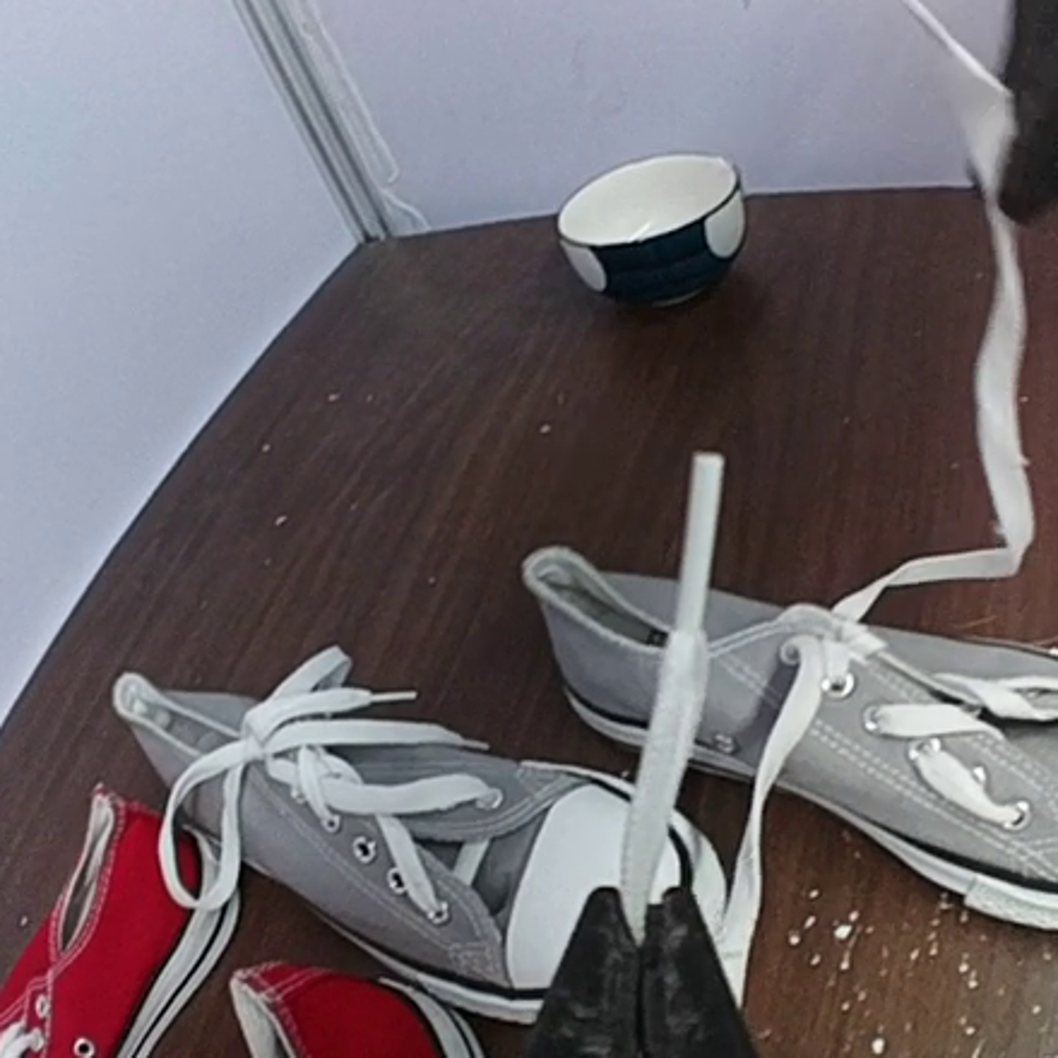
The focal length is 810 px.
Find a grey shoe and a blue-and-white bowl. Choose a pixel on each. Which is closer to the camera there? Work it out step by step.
Grey shoe: pixel (448, 854), depth ≈ 23.8 cm
Blue-and-white bowl: pixel (650, 253), depth ≈ 43.1 cm
Compare the depths: 23.8 < 43.1
Answer: grey shoe
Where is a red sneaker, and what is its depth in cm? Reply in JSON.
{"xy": [121, 955], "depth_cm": 23.0}
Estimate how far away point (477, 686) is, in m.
0.337
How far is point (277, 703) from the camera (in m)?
0.253
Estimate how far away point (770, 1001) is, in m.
0.220
